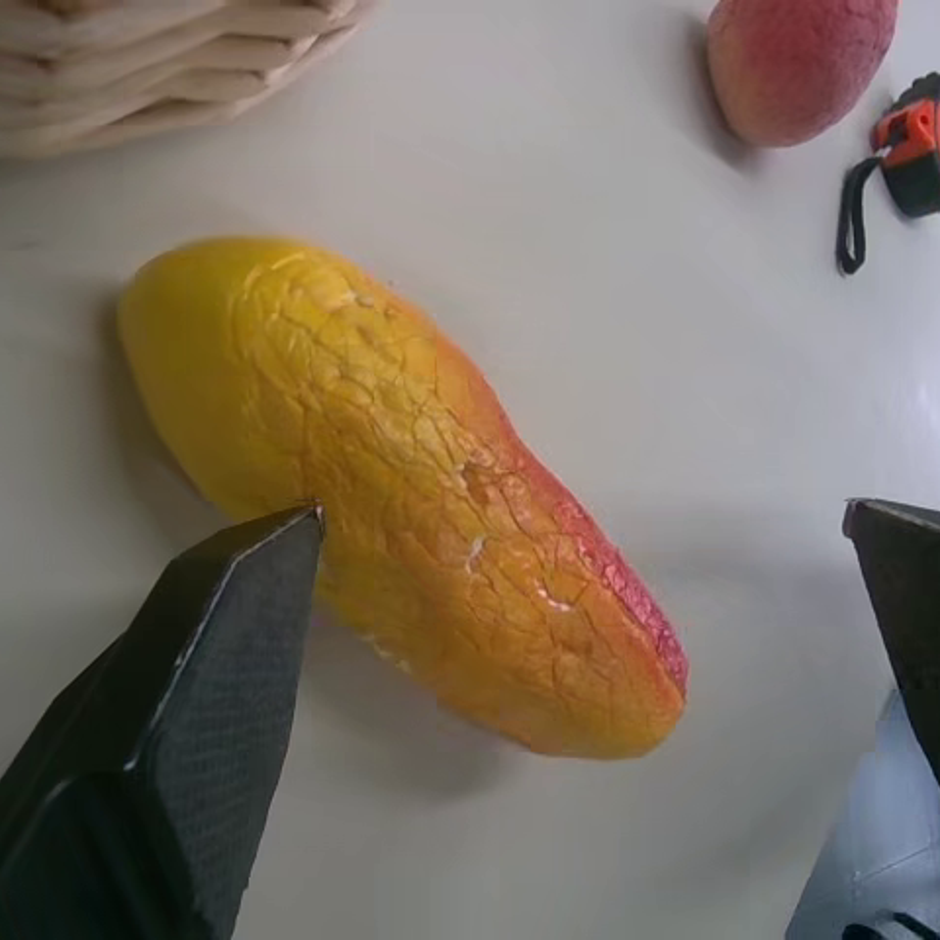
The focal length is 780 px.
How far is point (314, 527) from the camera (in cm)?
9.5
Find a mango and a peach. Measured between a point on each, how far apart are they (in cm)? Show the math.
Mango: pixel (412, 492), depth ≈ 10.8 cm
Peach: pixel (798, 61), depth ≈ 25.4 cm
Gap across the image ≈ 17.8 cm
Depth gap = 25.4 - 10.8 = 14.6 cm
Straight-line distance = sqrt(gap across the image^2 + depth gap^2) = sqrt(17.8^2 + 14.6^2) = 23.0 cm
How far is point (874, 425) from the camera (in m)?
0.30
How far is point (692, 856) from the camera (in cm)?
19.8
